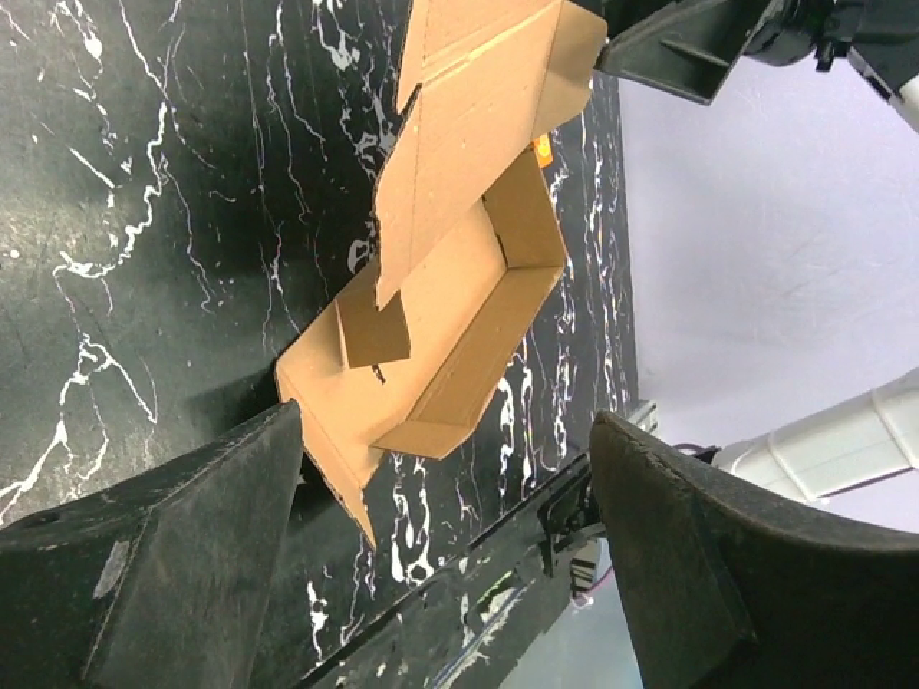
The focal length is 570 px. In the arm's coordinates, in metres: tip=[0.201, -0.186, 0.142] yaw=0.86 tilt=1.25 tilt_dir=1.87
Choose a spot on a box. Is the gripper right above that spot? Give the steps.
Box: at (432, 338)
Going straight down, the gripper lands at: (162, 405)
Offset right in the picture ≈ 0.179 m
Offset up in the picture ≈ 0.038 m
Picture right, in the arm's axes = (cos(yaw), sin(yaw)) = (cos(0.86), sin(0.86)) = (0.652, 0.758)
Picture up, in the arm's axes = (-sin(yaw), cos(yaw)) = (-0.758, 0.652)
Move = offset right · picture right + offset up · picture up = 0.179 · (0.652, 0.758) + 0.038 · (-0.758, 0.652) = (0.088, 0.160) m
Goal = tip + move = (0.201, -0.186) + (0.088, 0.160) = (0.289, -0.026) m
Distance to move = √(0.088² + 0.160²) = 0.183 m
Lined up (within 0.02 m)? 0.183 ≥ 0.02, so no
